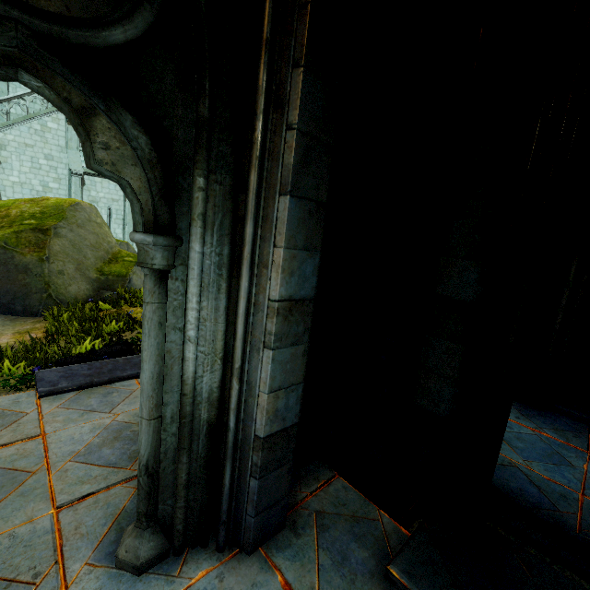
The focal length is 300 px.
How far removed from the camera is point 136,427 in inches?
132

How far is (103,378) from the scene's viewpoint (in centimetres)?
417

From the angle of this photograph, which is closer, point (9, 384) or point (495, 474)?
point (495, 474)

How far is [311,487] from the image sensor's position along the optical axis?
2807 millimetres

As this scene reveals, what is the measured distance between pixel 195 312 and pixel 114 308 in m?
7.38

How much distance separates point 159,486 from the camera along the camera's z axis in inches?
80.2

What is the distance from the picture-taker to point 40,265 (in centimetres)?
827

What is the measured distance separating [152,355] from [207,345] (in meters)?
0.33

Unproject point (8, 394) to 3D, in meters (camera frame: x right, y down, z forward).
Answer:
(-3.85, 1.33, 3.96)

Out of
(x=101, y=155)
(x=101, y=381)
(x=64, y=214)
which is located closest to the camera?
(x=101, y=155)

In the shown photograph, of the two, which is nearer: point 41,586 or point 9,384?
point 41,586

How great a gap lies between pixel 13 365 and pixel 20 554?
3514mm

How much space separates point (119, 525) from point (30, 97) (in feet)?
83.0

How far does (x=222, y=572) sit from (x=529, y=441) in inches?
170

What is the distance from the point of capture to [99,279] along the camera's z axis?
32.2 ft

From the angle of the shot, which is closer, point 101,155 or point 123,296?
point 101,155

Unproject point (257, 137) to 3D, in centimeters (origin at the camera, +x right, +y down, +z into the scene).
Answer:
(-21, -89, 167)

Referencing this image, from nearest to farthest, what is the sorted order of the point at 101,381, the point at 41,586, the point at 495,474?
1. the point at 41,586
2. the point at 495,474
3. the point at 101,381

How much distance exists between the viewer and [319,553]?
7.30ft

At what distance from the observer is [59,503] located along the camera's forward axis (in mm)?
2365

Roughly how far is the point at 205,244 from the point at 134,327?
5.52m

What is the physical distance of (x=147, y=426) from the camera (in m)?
1.89

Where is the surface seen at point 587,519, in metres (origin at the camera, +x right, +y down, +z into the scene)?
(2.88, 2.21, 2.90)
